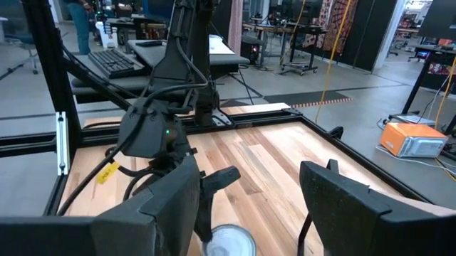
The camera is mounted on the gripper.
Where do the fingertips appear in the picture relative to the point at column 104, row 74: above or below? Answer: Below.
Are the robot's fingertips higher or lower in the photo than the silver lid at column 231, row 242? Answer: Higher.
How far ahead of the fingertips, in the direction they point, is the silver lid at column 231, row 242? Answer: About 8.3 inches.
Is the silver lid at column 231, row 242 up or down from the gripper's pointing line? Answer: Down.
